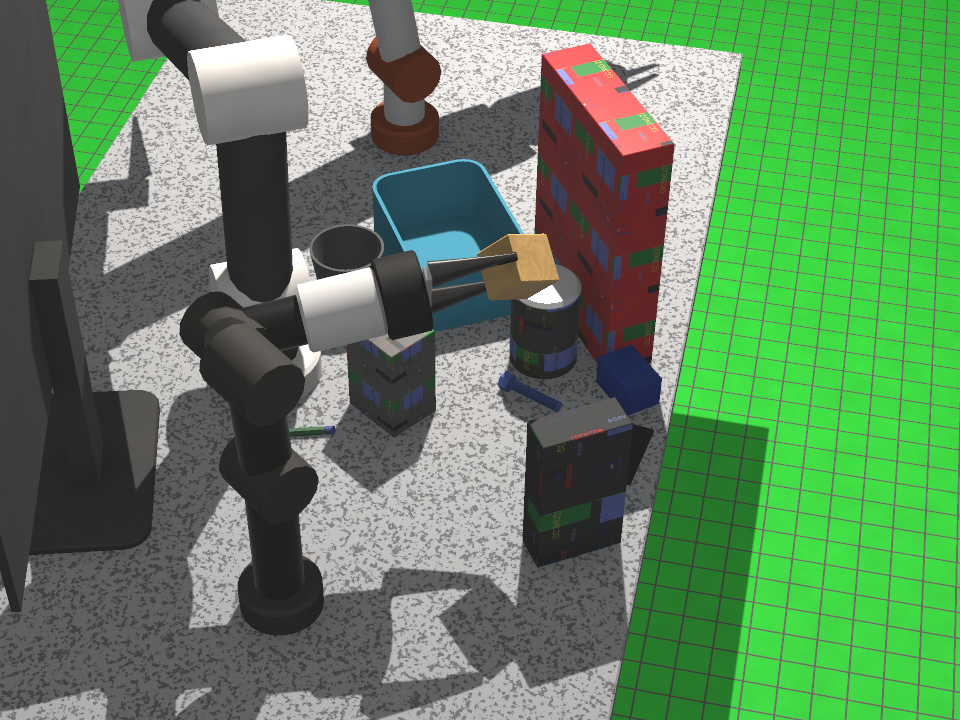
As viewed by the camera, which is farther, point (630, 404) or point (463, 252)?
point (463, 252)

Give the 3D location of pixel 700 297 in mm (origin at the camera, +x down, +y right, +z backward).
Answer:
(-109, 385, -3015)

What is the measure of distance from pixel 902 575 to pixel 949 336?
0.559m

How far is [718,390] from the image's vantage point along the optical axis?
284.3cm

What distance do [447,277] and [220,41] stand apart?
0.320 metres

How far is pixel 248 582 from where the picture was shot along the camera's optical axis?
1614mm

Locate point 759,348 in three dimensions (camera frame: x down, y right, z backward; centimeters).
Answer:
(-1.9, 47.3, -292.0)

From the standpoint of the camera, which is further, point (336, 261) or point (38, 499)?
point (336, 261)

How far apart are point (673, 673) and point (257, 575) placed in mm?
990

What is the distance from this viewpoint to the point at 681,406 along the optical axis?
2814 millimetres

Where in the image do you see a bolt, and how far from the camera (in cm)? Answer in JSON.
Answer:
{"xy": [527, 391], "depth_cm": 184.0}

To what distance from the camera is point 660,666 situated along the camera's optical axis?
2429 mm

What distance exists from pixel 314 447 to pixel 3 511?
1.472ft

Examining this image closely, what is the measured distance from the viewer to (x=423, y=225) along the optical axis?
2.062 meters

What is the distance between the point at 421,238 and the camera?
2.044 meters

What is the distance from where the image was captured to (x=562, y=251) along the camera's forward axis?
1.902 metres

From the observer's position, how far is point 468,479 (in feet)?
5.780

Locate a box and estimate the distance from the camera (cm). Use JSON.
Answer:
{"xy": [575, 481], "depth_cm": 161.1}
